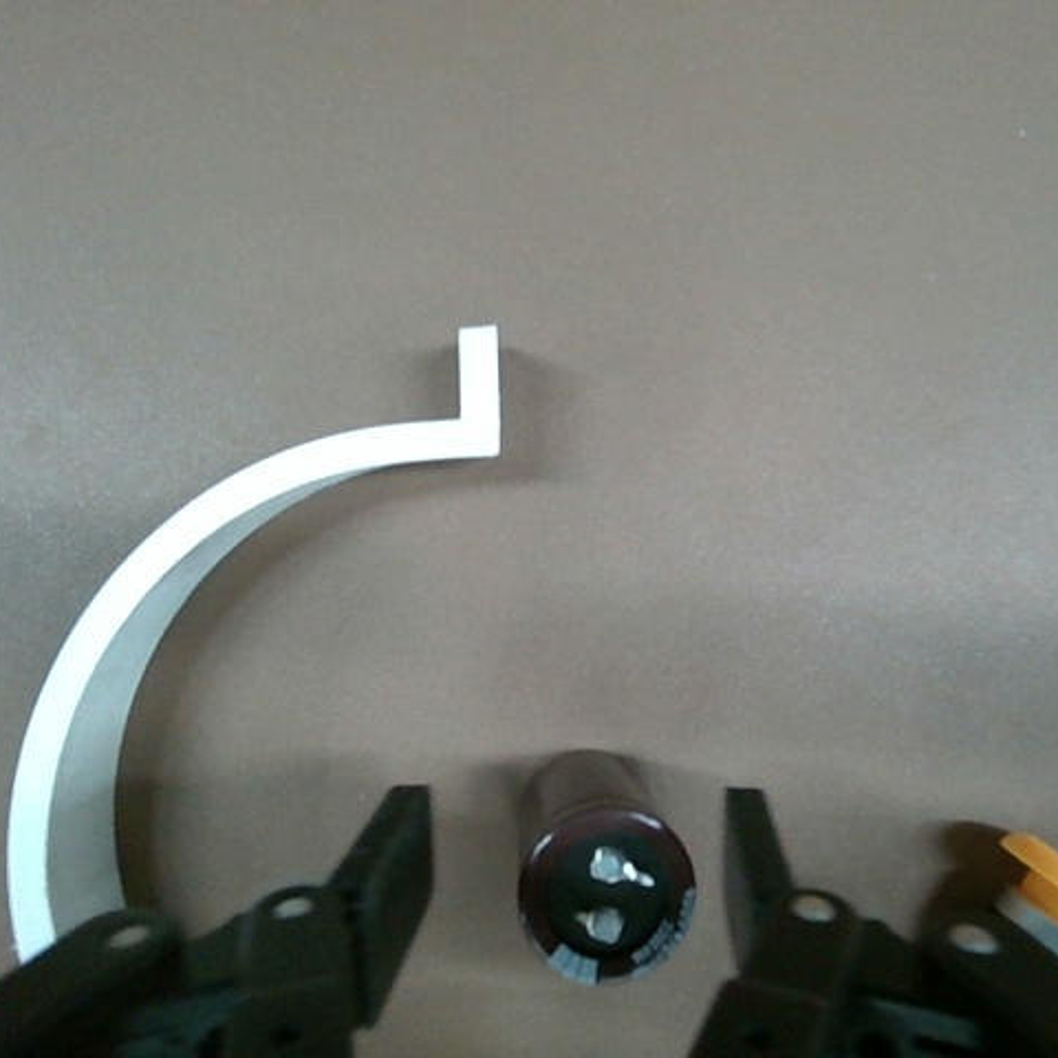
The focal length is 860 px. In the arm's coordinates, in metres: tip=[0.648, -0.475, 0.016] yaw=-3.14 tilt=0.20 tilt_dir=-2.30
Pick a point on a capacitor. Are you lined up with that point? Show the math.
Capacitor: pixel (607, 889)
Where the gripper would land: (574, 861)
Offset right in the image ≈ 0.003 m
Offset up in the image ≈ 0.005 m (as if seen from straight overhead; perspective puts the point's pixel below the landing spot)
Image right, in the arm's axes = (cos(yaw), sin(yaw)) = (cos(-3.14), sin(-3.14)) = (-1.000, -0.002)
Image up, in the arm's axes = (-sin(yaw), cos(yaw)) = (0.002, -1.000)
Move = offset right × image right + offset up × image up = 0.003 × (-1.000, -0.002) + 0.005 × (0.002, -1.000) = (-0.003, -0.005) m
Goal = tip + move = (0.648, -0.475) + (-0.003, -0.005) = (0.645, -0.480) m
Distance to move = √((-0.003)² + (-0.005)²) = 0.006 m
Lined up (within 0.02 m)? 0.006 < 0.02, so yes
